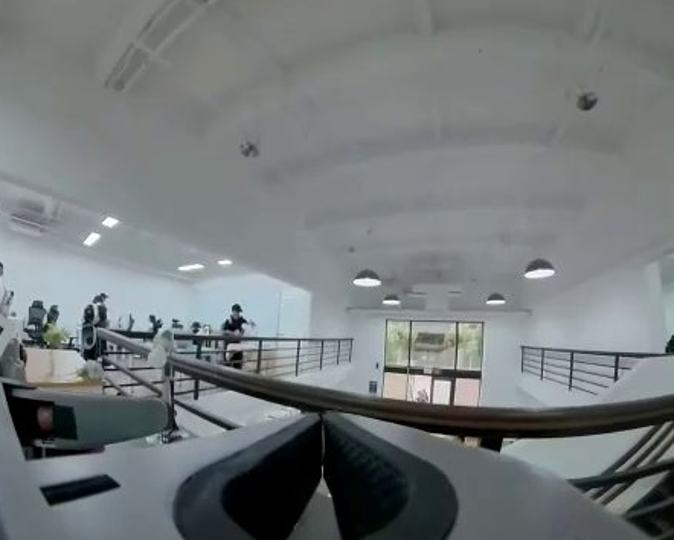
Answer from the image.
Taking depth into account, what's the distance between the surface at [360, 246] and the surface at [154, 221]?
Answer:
4.2 meters
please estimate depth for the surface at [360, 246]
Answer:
5.6 meters
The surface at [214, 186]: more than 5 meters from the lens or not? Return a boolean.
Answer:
False
